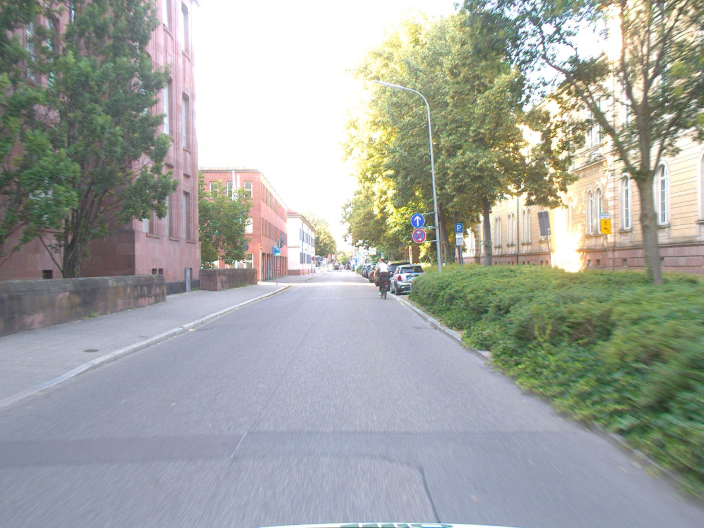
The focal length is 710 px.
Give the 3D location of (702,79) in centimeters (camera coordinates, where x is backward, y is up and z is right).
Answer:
(-1101, 274, 546)

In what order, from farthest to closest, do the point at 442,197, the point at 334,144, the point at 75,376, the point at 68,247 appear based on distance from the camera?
the point at 334,144 > the point at 442,197 > the point at 68,247 > the point at 75,376

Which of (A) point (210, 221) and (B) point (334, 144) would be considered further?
(B) point (334, 144)

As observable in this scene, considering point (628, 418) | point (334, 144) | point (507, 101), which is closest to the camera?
point (628, 418)

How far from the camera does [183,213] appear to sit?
33901mm

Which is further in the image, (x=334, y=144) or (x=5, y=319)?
(x=334, y=144)

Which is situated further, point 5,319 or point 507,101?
point 507,101

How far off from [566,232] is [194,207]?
35816 millimetres

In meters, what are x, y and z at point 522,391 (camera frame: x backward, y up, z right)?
(-8.66, -1.49, 2.08)

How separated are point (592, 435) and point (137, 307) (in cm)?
1879

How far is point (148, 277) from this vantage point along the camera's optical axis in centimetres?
2456

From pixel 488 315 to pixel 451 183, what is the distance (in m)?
16.7

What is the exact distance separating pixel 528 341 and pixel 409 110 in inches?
1279

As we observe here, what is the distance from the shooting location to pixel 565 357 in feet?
28.0

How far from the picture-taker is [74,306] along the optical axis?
17.7 meters

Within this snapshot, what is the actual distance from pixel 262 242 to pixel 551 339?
2166 inches

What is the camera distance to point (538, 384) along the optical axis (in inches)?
334

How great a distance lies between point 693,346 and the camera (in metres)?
5.47

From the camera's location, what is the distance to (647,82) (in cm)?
1286

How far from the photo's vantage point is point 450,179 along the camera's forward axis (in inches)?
1223

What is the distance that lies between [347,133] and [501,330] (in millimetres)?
44997

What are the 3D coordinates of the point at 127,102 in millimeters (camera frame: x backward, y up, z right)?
(-19587, 4234, -6163)

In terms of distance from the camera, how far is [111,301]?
20435mm
